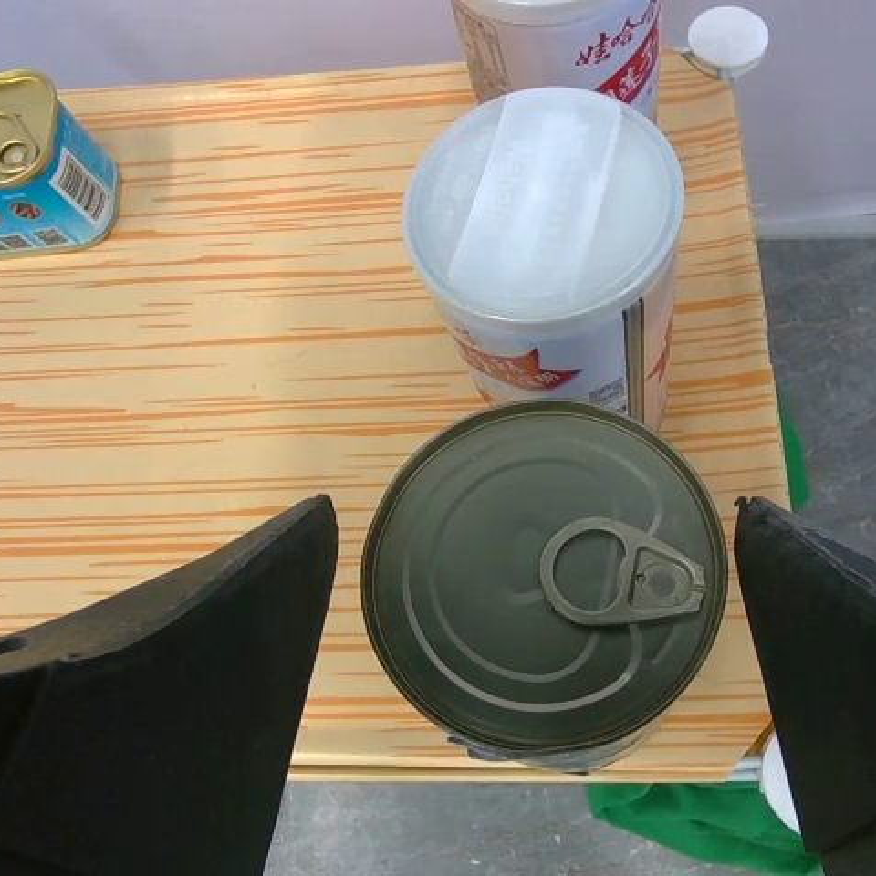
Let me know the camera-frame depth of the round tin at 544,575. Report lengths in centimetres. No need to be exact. 14 centimetres
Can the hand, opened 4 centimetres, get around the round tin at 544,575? nope
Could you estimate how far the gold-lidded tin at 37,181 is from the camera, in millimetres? 278 millimetres
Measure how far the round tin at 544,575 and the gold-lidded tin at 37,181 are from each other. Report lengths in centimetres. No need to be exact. 27 centimetres
